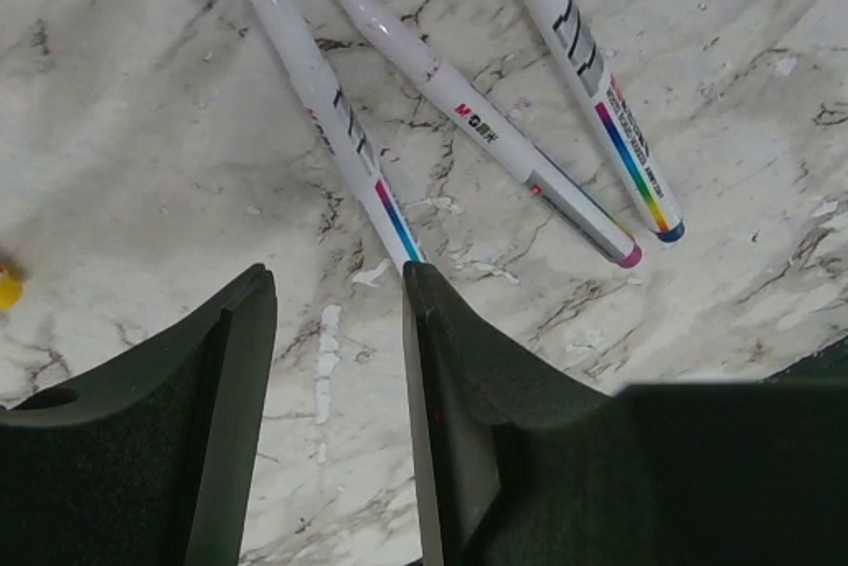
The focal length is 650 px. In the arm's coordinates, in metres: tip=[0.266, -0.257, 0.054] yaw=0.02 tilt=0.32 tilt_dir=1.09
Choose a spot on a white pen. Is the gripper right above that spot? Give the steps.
White pen: at (555, 14)
Spot straight below the gripper: (321, 189)
Offset right in the image ≈ 0.054 m
Offset up in the image ≈ 0.051 m
Image right, in the arm's axes = (cos(yaw), sin(yaw)) = (cos(0.02), sin(0.02)) = (1.000, 0.020)
Image up, in the arm's axes = (-sin(yaw), cos(yaw)) = (-0.020, 1.000)
Move = offset right × image right + offset up × image up = 0.054 × (1.000, 0.020) + 0.051 × (-0.020, 1.000) = (0.053, 0.052) m
Target = tip + move = (0.266, -0.257) + (0.053, 0.052) = (0.319, -0.205) m
Distance to move = √(0.053² + 0.052²) = 0.074 m
Lined up (within 0.02 m)? 0.074 ≥ 0.02, so no
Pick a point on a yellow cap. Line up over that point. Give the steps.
Yellow cap: at (5, 294)
Spot straight below the gripper: (321, 189)
Offset right in the image ≈ -0.087 m
Offset up in the image ≈ -0.019 m
Image right, in the arm's axes = (cos(yaw), sin(yaw)) = (cos(0.02), sin(0.02)) = (1.000, 0.020)
Image up, in the arm's axes = (-sin(yaw), cos(yaw)) = (-0.020, 1.000)
Move = offset right × image right + offset up × image up = -0.087 × (1.000, 0.020) + (-0.019) × (-0.020, 1.000) = (-0.087, -0.021) m
Target = tip + move = (0.266, -0.257) + (-0.087, -0.021) = (0.179, -0.278) m
Distance to move = √((-0.087)² + (-0.021)²) = 0.089 m
Already lined up (within 0.02 m)? 0.089 ≥ 0.02, so no
